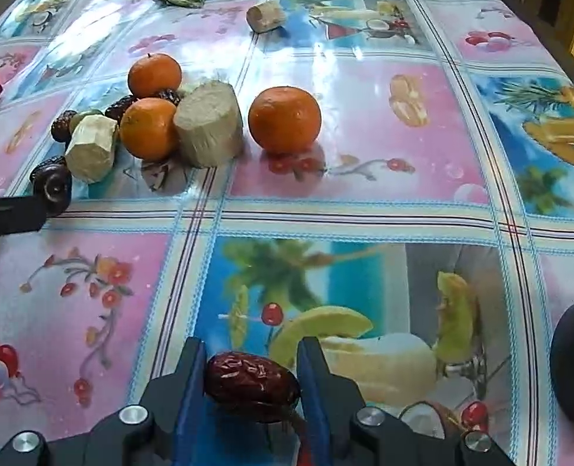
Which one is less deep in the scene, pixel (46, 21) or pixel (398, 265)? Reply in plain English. In the comparison between pixel (46, 21) and pixel (398, 265), the closer to the camera is pixel (398, 265).
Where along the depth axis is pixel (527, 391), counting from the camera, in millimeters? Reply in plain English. Pixel (527, 391) has a depth from the camera of 106mm.
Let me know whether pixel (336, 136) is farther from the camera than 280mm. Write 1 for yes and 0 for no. 0
